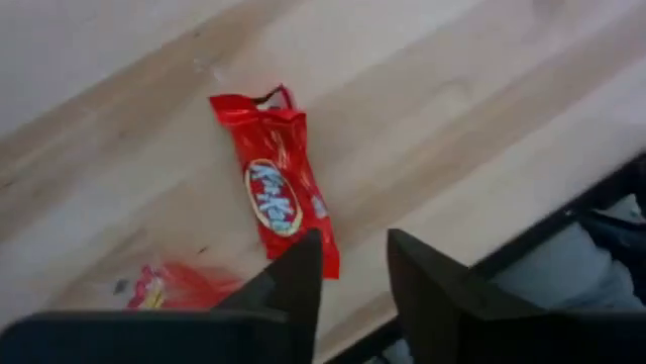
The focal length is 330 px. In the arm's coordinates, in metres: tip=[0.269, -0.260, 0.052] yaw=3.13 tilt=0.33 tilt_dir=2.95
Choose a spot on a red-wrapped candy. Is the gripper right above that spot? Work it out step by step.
Red-wrapped candy: at (273, 187)
Where the gripper would land: (320, 194)
Offset right in the image ≈ -0.020 m
Offset up in the image ≈ 0.006 m
Image right, in the arm's axes = (cos(yaw), sin(yaw)) = (cos(3.13), sin(3.13)) = (-1.000, 0.012)
Image up, in the arm's axes = (-sin(yaw), cos(yaw)) = (-0.012, -1.000)
Move = offset right × image right + offset up × image up = -0.020 × (-1.000, 0.012) + 0.006 × (-0.012, -1.000) = (0.020, -0.006) m
New position = tip + move = (0.269, -0.260) + (0.020, -0.006) = (0.289, -0.266) m
Length of the move = √(0.020² + (-0.006)²) = 0.021 m
Lined up (within 0.02 m)? 0.021 ≥ 0.02, so no
